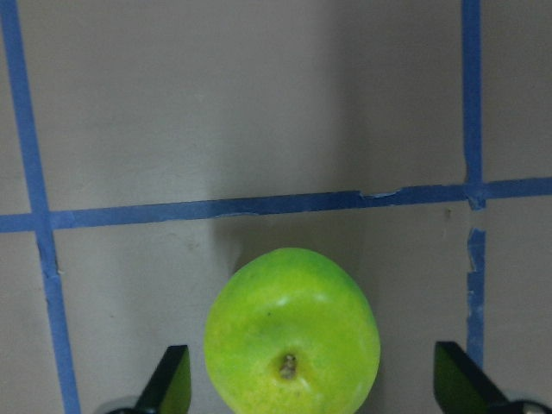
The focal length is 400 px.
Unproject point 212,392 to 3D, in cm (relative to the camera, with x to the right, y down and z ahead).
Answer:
(-3.8, 10.5, 22.9)

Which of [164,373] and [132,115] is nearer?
[164,373]

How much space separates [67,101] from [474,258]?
22.7cm

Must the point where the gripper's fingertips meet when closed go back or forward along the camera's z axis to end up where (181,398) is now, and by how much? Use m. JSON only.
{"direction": "back", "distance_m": 0.026}

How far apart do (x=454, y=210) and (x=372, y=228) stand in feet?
0.145

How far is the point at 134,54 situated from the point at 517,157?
20.0 centimetres

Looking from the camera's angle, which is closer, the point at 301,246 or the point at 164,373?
the point at 164,373

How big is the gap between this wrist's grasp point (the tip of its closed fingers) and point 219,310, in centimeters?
4.0

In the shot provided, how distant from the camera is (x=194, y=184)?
20.7 centimetres

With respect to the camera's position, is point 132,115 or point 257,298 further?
point 132,115

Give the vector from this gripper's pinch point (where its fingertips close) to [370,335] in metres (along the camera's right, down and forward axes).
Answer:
(0.026, -0.004, 0.008)

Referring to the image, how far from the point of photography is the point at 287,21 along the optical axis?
0.635 ft

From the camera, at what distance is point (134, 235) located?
212mm

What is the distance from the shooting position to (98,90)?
198 millimetres

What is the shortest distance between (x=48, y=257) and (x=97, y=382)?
0.077 meters

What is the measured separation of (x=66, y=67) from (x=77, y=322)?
13.4cm

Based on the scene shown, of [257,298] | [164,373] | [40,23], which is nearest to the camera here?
[164,373]

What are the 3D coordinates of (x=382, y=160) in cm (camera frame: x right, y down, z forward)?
(5.4, -2.5, 20.6)

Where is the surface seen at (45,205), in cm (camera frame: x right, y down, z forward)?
(-12.2, -0.2, 20.8)

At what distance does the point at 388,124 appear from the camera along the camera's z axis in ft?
0.665

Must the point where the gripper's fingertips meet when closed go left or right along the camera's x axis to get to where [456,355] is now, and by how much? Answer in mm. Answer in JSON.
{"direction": "right", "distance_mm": 46}

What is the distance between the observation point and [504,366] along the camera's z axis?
0.229 metres

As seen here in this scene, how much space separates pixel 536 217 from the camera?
213 millimetres

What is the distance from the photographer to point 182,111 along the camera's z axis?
7.89 inches

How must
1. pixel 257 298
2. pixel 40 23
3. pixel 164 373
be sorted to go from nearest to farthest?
1. pixel 164 373
2. pixel 257 298
3. pixel 40 23

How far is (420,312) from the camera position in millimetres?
222

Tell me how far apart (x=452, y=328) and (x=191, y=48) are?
20.3cm
